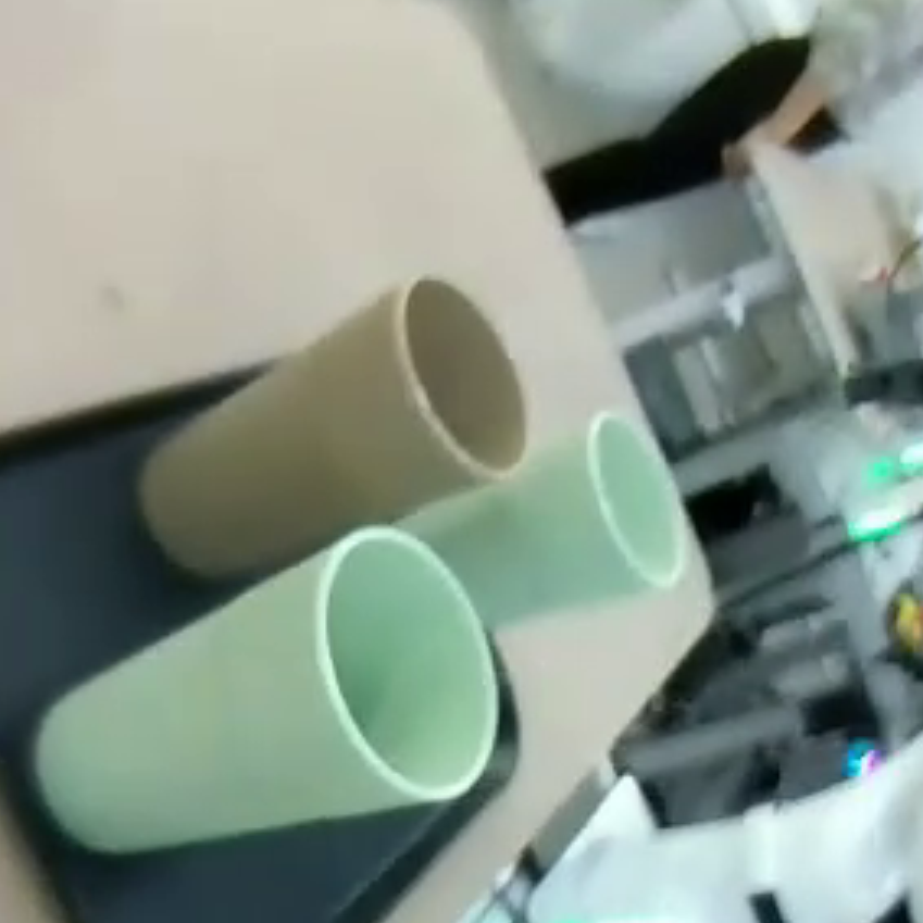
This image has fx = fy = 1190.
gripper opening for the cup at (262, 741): 0.071 metres.
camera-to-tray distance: 0.447 metres.
